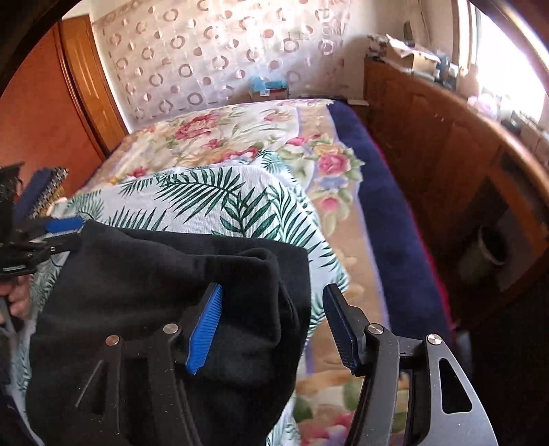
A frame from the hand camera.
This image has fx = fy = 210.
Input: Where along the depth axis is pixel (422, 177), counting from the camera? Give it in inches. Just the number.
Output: 38.2
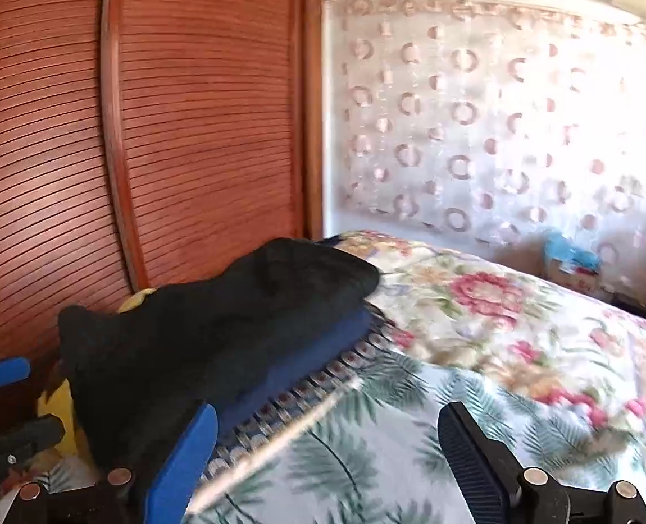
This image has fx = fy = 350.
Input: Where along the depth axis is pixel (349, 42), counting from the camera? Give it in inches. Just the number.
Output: 71.7
